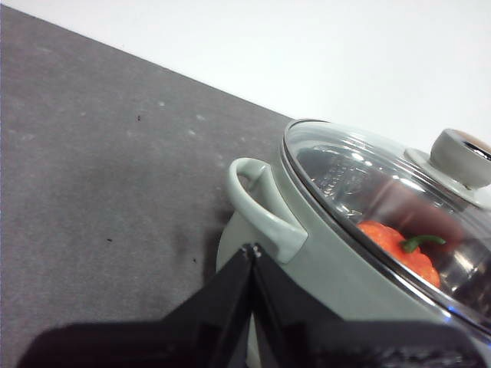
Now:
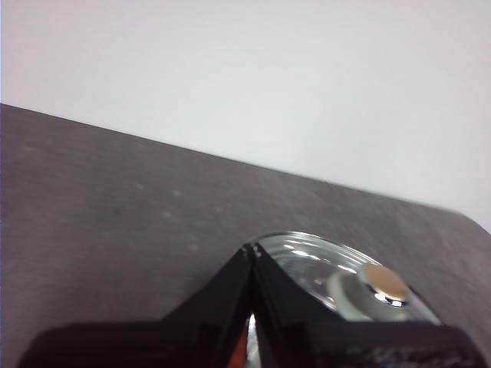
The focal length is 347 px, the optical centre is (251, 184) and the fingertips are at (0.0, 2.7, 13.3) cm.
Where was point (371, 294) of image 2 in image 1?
[472, 151]
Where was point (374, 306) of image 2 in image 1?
[473, 163]
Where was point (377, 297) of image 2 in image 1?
[479, 153]
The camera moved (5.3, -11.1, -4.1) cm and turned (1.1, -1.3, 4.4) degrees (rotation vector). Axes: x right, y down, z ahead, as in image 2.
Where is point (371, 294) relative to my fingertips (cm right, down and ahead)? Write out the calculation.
In image 1: (472, 151)
Lens distortion: small
Corrected for the turn = (472, 151) rotated by (-1.1, 1.3, -4.4) degrees = (480, 140)
Parallax in y = 140 − 294 = -154 px
Pixels from centre = 140 − 184 = -44 px
Depth = (focal length × move down − pixels from centre × move ahead) ÷ parallax = (347 × (-11.1) − (-44) × (-4.1)) ÷ (-154) = (-3851.7 − 180.4) ÷ (-154) = -4032.1 ÷ (-154) = 26.2 cm
Right of the camera = (x − centre x) × depth ÷ focal length = (371 − 251) × 26.2 ÷ 347 = 9.1 cm
Down from the camera = (y − centre y) × depth ÷ focal length = (294 − 184) × 26.2 ÷ 347 = 8.3 cm
From the fingertips = (right, down, depth) − fingertips = (9.1, 8.3, 26.2) − (0.0, 2.7, 13.3) = (9.1, 5.6, 12.9) cm
If I closed now, would that point be between the fingertips? no
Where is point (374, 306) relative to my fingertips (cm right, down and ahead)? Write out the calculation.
In image 1: (473, 163)
Lens distortion: small
Corrected for the turn = (473, 163) rotated by (-1.1, 1.3, -4.4) degrees = (482, 152)
Parallax in y = 152 − 306 = -154 px
Pixels from centre = 152 − 184 = -32 px
Depth = (focal length × move down − pixels from centre × move ahead) ÷ parallax = (347 × (-11.1) − (-32) × (-4.1)) ÷ (-154) = (-3851.7 − 131.2) ÷ (-154) = -3982.9 ÷ (-154) = 25.9 cm
Right of the camera = (x − centre x) × depth ÷ focal length = (374 − 251) × 25.9 ÷ 347 = 9.2 cm
Down from the camera = (y − centre y) × depth ÷ focal length = (306 − 184) × 25.9 ÷ 347 = 9.1 cm
From the fingertips = (right, down, depth) − fingertips = (9.2, 9.1, 25.9) − (0.0, 2.7, 13.3) = (9.2, 6.4, 12.6) cm
If I closed now, would that point be between the fingertips? no
